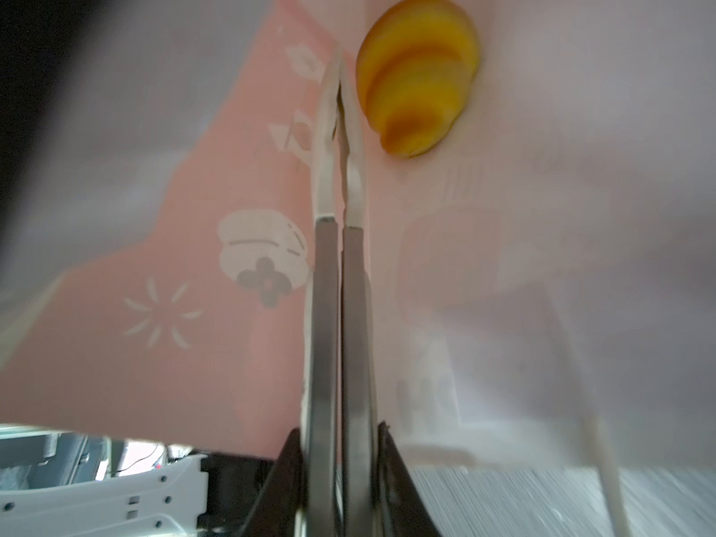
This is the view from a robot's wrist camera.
**Do you think the surface at (315, 294) or the surface at (618, 455) is closer to the camera?**
The surface at (315, 294)

**Which is nearer to us in this shot, the surface at (239, 471) or the surface at (282, 483)?**
The surface at (282, 483)

**What's the z-distance of the surface at (305, 439) from the camera in centimetres? A rough figure will do.**
7 centimetres

**What distance separates the surface at (362, 521) from the camera in centimetres? A rough figure will do.**
7 centimetres

**What's the camera depth reading for the surface at (9, 515) in centimetres? A rough figure will do.**
21 centimetres

